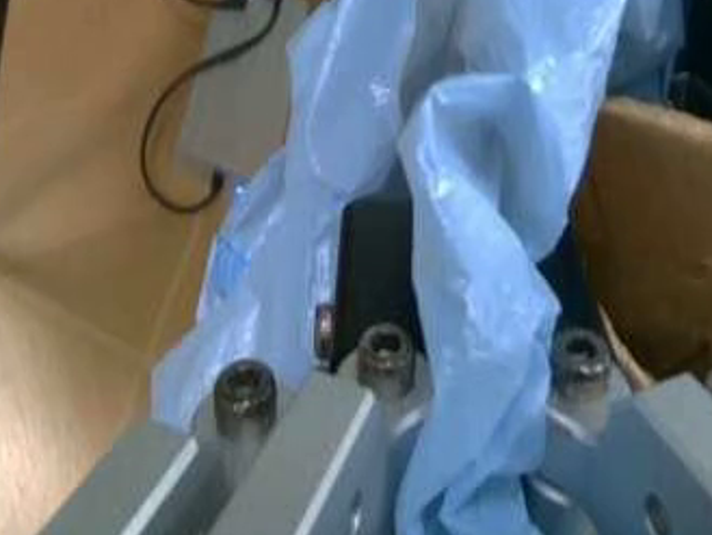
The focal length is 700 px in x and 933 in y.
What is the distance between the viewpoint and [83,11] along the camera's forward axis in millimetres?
965

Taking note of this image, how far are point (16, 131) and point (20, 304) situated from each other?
0.565ft

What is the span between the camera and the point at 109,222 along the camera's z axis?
90.2 centimetres

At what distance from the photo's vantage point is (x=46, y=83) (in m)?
0.923

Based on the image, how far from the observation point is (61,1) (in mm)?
960

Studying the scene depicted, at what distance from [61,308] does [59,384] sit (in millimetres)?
69

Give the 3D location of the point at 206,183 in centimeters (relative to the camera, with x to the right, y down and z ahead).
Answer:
(-19.9, -8.7, 95.3)

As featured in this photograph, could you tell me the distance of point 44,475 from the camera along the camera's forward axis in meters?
0.808

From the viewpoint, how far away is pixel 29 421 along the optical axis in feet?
2.680

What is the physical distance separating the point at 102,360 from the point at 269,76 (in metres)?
0.360

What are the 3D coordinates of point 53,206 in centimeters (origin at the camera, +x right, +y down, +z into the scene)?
(-37.4, -5.8, 88.4)

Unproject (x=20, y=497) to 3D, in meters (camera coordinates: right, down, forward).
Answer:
(-0.362, 0.185, 0.796)

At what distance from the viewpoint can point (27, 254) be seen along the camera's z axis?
2.827 feet

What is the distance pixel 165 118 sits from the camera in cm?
96.1

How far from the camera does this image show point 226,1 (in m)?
1.008
